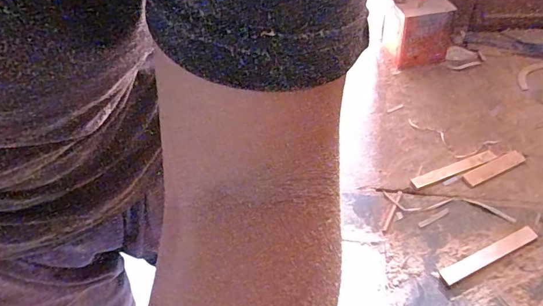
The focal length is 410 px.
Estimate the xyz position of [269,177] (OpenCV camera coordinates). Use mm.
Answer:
(-1, 10, 168)

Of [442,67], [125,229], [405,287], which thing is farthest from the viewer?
[442,67]

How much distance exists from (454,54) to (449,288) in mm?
1049

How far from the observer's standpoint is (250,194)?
16.9 cm

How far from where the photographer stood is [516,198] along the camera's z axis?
121.0 cm

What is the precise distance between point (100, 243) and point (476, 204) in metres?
1.11

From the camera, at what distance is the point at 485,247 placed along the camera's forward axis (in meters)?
1.13

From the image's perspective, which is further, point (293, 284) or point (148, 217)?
point (148, 217)

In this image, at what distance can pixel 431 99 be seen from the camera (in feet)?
5.15

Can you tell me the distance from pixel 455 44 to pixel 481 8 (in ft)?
0.86

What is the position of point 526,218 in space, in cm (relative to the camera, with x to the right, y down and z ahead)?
(73.4, 18.8, 115.4)

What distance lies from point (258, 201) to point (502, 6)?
73.33 inches

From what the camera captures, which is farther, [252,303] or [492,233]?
[492,233]

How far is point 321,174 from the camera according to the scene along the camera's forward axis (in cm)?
17.3

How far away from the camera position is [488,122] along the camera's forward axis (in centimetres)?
142.4

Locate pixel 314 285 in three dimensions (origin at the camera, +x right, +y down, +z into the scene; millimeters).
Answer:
(18, 53, 164)

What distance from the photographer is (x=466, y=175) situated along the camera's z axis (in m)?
1.33

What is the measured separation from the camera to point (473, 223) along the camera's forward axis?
47.10 inches

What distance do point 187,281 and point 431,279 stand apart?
1.10m

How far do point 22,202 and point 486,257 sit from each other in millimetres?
1147

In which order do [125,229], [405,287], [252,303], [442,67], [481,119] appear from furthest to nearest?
[442,67]
[481,119]
[405,287]
[125,229]
[252,303]

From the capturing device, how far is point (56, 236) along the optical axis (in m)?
0.43

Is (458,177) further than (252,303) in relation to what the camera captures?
Yes
